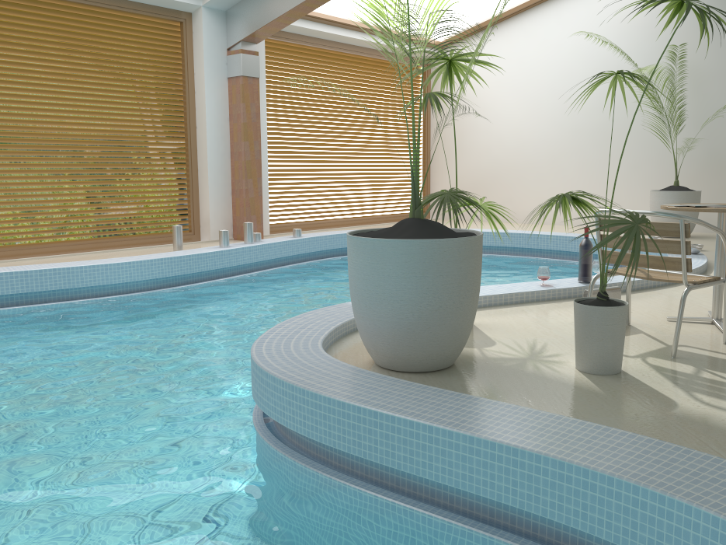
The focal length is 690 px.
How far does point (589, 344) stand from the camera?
3176mm

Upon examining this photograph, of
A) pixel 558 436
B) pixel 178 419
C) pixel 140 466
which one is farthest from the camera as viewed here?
pixel 178 419

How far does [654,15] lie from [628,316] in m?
7.85

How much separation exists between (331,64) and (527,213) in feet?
13.9

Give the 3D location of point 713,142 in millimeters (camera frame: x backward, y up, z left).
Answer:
(-9928, 1889, -5101)

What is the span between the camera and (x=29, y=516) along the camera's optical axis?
246cm

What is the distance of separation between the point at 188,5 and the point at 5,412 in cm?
670

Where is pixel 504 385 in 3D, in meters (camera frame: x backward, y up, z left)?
(-3.05, -0.50, -0.63)

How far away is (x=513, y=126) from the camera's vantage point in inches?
473

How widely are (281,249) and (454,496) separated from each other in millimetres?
6386

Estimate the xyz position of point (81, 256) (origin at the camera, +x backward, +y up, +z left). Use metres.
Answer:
(-7.81, 0.18, 3.18)

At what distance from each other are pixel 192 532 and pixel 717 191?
977 centimetres

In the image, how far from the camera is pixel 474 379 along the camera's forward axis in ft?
10.3

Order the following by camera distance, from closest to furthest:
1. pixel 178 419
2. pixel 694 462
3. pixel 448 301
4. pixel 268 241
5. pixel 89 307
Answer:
pixel 694 462 → pixel 448 301 → pixel 178 419 → pixel 89 307 → pixel 268 241

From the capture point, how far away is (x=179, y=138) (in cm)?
934

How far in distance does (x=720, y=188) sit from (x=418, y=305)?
8579 mm

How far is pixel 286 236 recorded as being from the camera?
9166mm

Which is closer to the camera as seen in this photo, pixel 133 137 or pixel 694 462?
pixel 694 462

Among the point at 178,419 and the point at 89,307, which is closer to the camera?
the point at 178,419

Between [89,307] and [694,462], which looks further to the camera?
[89,307]

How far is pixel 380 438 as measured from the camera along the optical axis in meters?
2.53

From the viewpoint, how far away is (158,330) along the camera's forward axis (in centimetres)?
532

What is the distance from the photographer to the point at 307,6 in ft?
27.4
